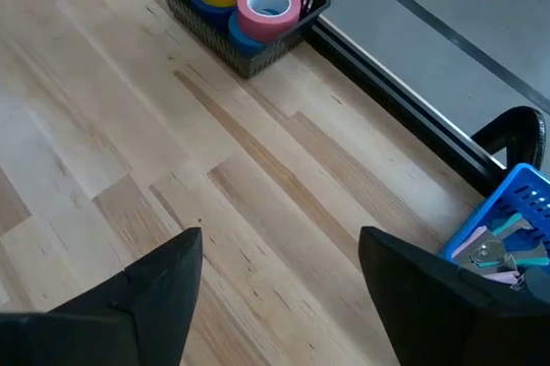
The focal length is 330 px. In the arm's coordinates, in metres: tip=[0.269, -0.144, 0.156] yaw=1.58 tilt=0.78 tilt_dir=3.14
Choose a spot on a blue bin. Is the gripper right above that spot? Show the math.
Blue bin: pixel (528, 194)
Where the gripper would land: (264, 292)
Offset right in the image ~ 0.213 m
Offset up in the image ~ 0.072 m
Image right, in the arm's axes = (cos(yaw), sin(yaw)) = (cos(1.58), sin(1.58)) = (-0.009, 1.000)
Image up, in the arm's axes = (-sin(yaw), cos(yaw)) = (-1.000, -0.009)
Move = offset right * image right + offset up * image up = 0.213 * (-0.009, 1.000) + 0.072 * (-1.000, -0.009) = (-0.074, 0.212) m
Target = tip + move = (0.269, -0.144) + (-0.074, 0.212) = (0.195, 0.068) m
Length of the move = sqrt((-0.074)**2 + 0.212**2) = 0.225 m
Lined up (within 0.02 m)? 0.225 >= 0.02, so no
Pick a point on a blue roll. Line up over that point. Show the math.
Blue roll: pixel (250, 46)
Where the gripper would land: (264, 292)
Offset right in the image ~ -0.013 m
Offset up in the image ~ 0.230 m
Image right, in the arm's axes = (cos(yaw), sin(yaw)) = (cos(1.58), sin(1.58)) = (-0.009, 1.000)
Image up, in the arm's axes = (-sin(yaw), cos(yaw)) = (-1.000, -0.009)
Move = offset right * image right + offset up * image up = -0.013 * (-0.009, 1.000) + 0.230 * (-1.000, -0.009) = (-0.230, -0.015) m
Target = tip + move = (0.269, -0.144) + (-0.230, -0.015) = (0.039, -0.159) m
Length of the move = sqrt((-0.230)**2 + (-0.015)**2) = 0.230 m
Already lined up (within 0.02 m)? 0.230 >= 0.02, so no
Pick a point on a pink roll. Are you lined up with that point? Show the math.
Pink roll: pixel (267, 15)
Where the gripper would land: (264, 292)
Offset right in the image ~ 0.002 m
Offset up in the image ~ 0.242 m
Image right, in the arm's axes = (cos(yaw), sin(yaw)) = (cos(1.58), sin(1.58)) = (-0.009, 1.000)
Image up, in the arm's axes = (-sin(yaw), cos(yaw)) = (-1.000, -0.009)
Move = offset right * image right + offset up * image up = 0.002 * (-0.009, 1.000) + 0.242 * (-1.000, -0.009) = (-0.242, 0.000) m
Target = tip + move = (0.269, -0.144) + (-0.242, 0.000) = (0.027, -0.144) m
Length of the move = sqrt((-0.242)**2 + 0.000**2) = 0.242 m
Lined up (within 0.02 m)? 0.242 >= 0.02, so no
